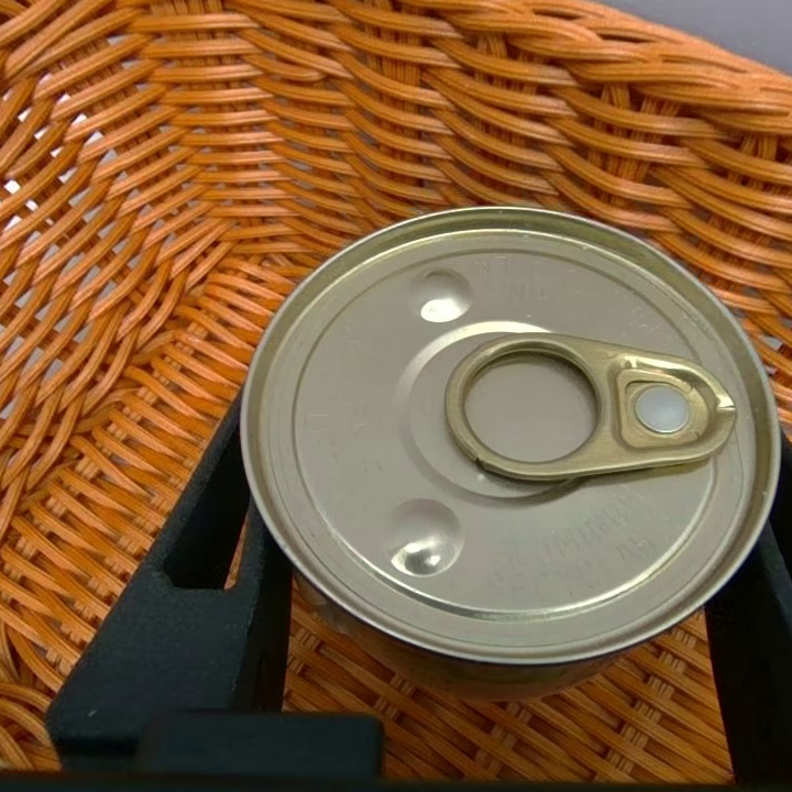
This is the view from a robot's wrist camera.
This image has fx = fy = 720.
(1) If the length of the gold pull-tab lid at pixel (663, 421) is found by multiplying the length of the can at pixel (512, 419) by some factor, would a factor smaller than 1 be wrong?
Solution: no
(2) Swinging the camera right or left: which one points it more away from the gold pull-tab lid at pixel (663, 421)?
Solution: left
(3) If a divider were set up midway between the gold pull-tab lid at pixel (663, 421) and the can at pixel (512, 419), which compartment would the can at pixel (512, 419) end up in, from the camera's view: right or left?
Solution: left
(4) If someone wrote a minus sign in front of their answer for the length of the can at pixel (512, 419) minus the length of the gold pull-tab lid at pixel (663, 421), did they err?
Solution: yes
